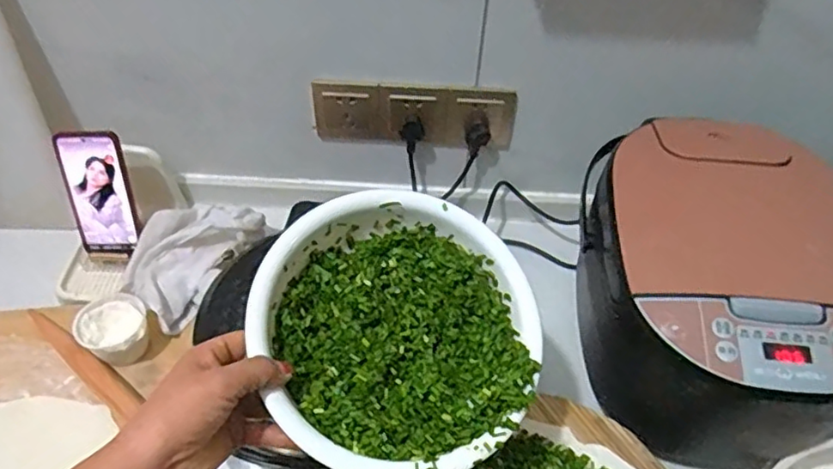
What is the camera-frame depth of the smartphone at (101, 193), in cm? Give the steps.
Edge pixels: (80, 131), (116, 256)
Actual size parallel to the image plane ≈ 16.5 cm
Size in pixels = √((116 - 80)² + (256 - 131)²) = 130 px
Focal length ≈ 600 px
Distance = focal length × actual size / size in pixels = 600 × 16.5 / 130 = 76.2 cm
